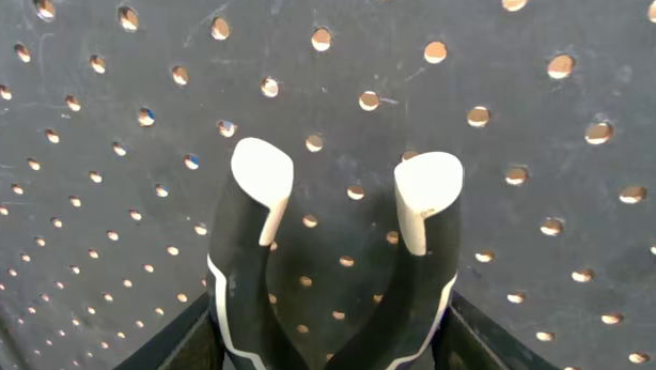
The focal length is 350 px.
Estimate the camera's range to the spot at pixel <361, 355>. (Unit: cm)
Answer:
Maybe 9.5cm.
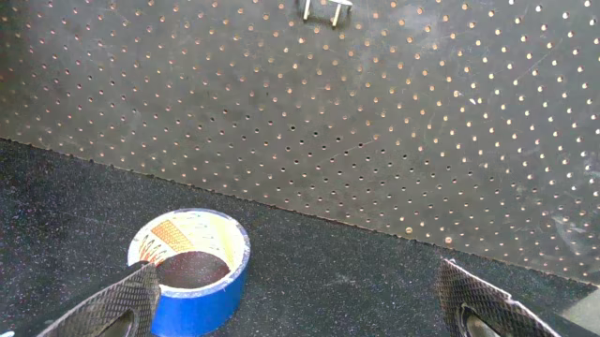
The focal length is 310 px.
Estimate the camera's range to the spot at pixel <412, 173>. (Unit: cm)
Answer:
Maybe 35.2cm.
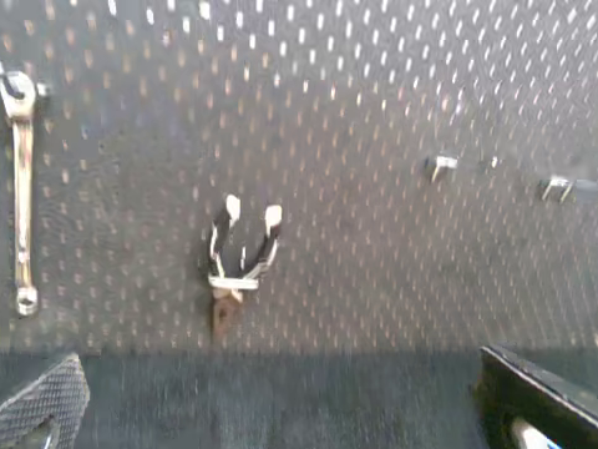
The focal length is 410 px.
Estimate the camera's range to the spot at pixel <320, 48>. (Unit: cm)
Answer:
Maybe 32.9cm.
